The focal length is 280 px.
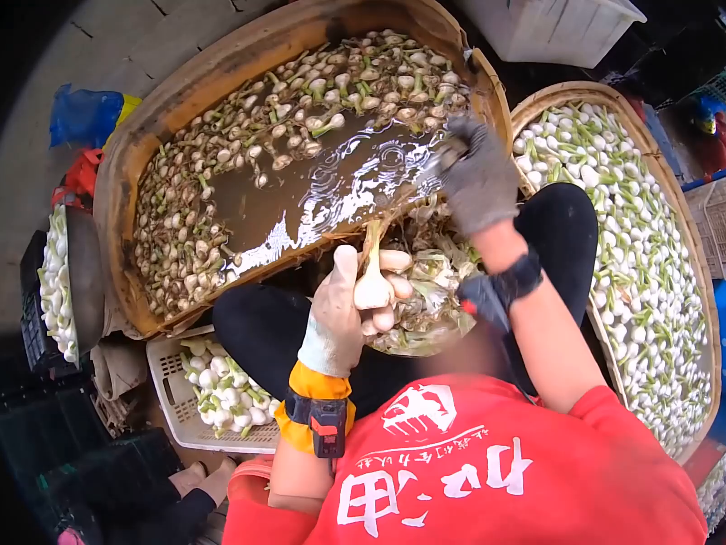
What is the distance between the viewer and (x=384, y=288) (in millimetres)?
281

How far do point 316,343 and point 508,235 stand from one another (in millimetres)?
224

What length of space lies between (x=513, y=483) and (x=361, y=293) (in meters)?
0.23

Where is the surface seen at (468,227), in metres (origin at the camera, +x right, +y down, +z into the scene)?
(0.104, -0.046, 0.263)

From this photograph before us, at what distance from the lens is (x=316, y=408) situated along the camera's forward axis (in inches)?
9.45

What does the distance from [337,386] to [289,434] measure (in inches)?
3.26

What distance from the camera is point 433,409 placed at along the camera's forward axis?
268 millimetres

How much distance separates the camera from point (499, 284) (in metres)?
0.26

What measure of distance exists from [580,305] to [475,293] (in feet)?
0.79

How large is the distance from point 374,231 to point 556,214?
258 mm

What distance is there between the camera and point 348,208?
2.005ft

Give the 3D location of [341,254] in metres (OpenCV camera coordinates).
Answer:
(-0.021, -0.017, 0.274)

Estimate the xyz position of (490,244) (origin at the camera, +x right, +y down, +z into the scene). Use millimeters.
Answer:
(124, -29, 255)

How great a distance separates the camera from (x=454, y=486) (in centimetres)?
17.1

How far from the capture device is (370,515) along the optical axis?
0.15 m

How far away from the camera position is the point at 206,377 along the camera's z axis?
0.70 meters

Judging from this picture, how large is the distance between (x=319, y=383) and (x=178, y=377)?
0.78 meters

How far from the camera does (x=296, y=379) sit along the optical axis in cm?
27.5
